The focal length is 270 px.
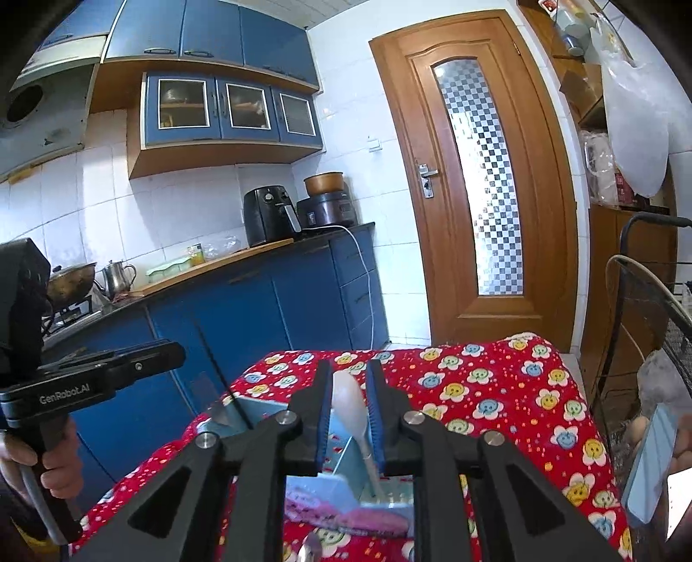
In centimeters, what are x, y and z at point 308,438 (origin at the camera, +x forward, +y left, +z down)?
(7.0, 1.1, 4.0)

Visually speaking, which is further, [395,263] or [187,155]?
[395,263]

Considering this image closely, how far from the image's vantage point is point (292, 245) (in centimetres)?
98.6

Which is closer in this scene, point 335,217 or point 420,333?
point 335,217

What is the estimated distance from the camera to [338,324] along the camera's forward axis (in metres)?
1.28

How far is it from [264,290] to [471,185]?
1060 mm

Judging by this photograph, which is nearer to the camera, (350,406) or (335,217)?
(350,406)

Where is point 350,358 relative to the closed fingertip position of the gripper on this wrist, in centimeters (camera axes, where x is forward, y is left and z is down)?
(35.5, -0.5, 7.0)

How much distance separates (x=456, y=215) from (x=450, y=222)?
0.05 meters

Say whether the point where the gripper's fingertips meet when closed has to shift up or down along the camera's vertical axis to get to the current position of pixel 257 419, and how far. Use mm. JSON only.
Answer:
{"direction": "down", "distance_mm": 84}

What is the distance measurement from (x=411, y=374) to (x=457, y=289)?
1079mm

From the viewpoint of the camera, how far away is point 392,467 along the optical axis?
0.07 metres

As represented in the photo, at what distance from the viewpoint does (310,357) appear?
1.682 ft

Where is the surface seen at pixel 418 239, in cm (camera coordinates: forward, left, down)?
(136.1, -38.2, -32.6)

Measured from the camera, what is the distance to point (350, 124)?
1319mm

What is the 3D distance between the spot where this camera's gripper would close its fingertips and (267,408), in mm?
142

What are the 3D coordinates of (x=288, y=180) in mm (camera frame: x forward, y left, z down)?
(1634, 396, -814)

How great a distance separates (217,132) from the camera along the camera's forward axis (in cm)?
88.1

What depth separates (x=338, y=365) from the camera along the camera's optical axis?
46.7 centimetres

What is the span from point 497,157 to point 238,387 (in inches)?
53.45

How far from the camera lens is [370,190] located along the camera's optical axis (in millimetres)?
1426

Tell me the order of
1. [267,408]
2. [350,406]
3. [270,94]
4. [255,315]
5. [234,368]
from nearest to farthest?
[350,406]
[267,408]
[234,368]
[255,315]
[270,94]

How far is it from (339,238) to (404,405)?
122.6cm

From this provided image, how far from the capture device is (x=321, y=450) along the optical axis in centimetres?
6.9

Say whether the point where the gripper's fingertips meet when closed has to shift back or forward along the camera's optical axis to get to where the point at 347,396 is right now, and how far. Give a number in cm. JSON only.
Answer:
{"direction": "forward", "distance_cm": 5.7}

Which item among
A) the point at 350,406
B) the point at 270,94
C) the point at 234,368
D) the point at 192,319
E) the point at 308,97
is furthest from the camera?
the point at 308,97

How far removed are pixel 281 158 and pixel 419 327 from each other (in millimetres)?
1348
